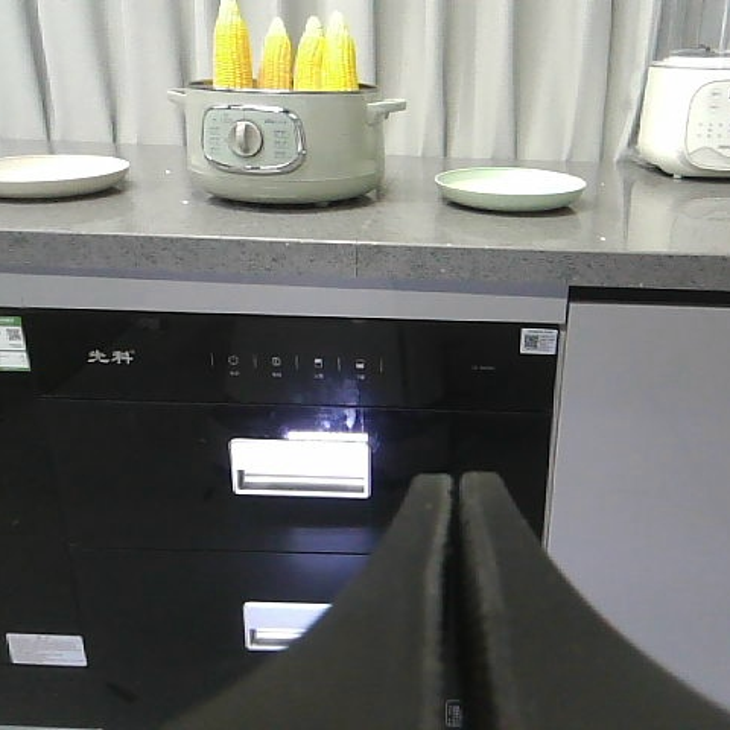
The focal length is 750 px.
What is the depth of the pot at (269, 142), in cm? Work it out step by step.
Actual size: about 23.1 cm
Opposite edges: (188, 141), (383, 145)
Apparent size = sqrt((383 - 188)^2 + (145 - 141)^2) = 195 px
Distance = focal length * actual size / apparent size = 750 * 23.1 / 195 = 88.8 cm
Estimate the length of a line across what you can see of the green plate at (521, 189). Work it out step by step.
Actual size: about 17.9 cm
Opposite edges: (440, 189), (583, 189)
Apparent size = 583 - 440 = 143 px
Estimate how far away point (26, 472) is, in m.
0.914
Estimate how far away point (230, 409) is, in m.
0.880
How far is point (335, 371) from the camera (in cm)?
85.9
